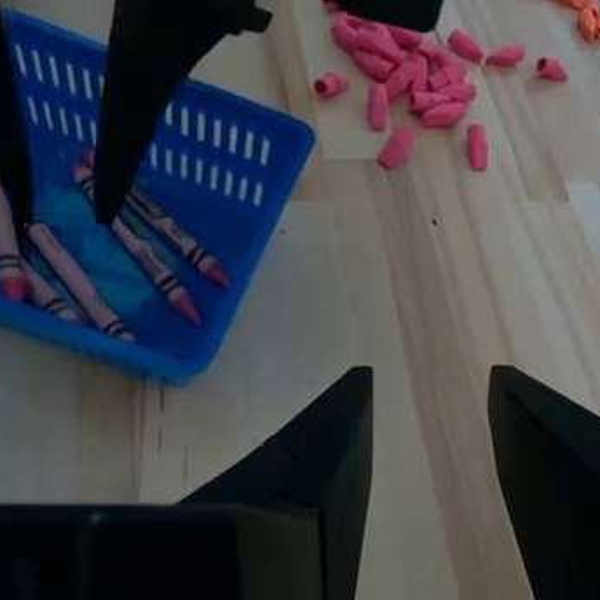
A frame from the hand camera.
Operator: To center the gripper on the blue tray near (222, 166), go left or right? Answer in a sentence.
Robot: In the photo, the blue tray near (222, 166) is found to the left of the gripper.
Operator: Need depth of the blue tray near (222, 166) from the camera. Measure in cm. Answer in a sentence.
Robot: The blue tray near (222, 166) has a depth from the camera of 24.7 centimeters.
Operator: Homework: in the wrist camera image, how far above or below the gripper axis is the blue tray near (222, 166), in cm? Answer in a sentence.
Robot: According to the wrist camera, the blue tray near (222, 166) sits relative to the claw's center line at 1.9 centimeters up.
